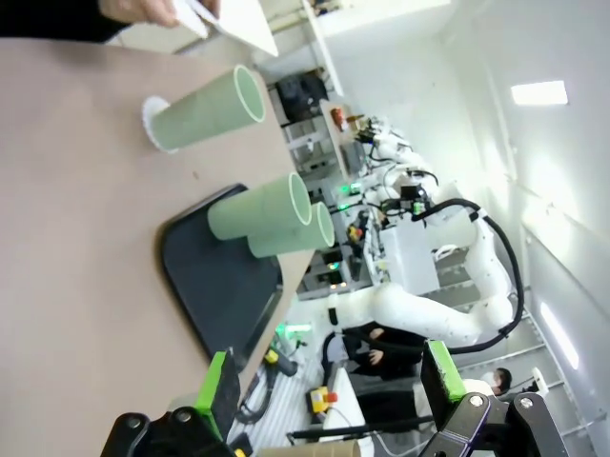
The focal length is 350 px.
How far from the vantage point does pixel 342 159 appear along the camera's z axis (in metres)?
2.23

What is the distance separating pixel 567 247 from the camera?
2697mm

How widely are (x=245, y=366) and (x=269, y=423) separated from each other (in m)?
0.42

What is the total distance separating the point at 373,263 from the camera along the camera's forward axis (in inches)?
99.47

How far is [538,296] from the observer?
3633 mm

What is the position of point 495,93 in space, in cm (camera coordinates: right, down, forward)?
(224.2, -165.6, 342.8)

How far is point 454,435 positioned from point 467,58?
16.141 ft

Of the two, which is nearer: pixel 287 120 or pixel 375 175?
pixel 375 175

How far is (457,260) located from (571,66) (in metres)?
3.77

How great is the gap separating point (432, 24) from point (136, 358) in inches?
193.50

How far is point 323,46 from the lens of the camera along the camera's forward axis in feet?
10.72

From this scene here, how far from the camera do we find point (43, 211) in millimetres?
281

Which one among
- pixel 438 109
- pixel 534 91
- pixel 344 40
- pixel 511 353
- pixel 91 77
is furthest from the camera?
pixel 438 109

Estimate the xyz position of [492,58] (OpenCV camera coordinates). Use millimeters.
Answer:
(2110, -1979, 3153)

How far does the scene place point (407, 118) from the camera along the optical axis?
4896 millimetres

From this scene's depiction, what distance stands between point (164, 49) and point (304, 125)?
1913mm

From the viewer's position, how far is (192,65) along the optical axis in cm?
63.0

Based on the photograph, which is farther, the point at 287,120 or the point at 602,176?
the point at 287,120

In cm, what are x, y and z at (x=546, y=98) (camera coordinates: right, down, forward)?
(206.5, -116.1, 229.0)

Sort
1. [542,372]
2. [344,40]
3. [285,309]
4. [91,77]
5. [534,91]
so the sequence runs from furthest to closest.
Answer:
[344,40] → [542,372] → [534,91] → [285,309] → [91,77]

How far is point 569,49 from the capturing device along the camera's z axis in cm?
176.8

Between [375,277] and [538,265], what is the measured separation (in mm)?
2498

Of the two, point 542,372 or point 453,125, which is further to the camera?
point 453,125
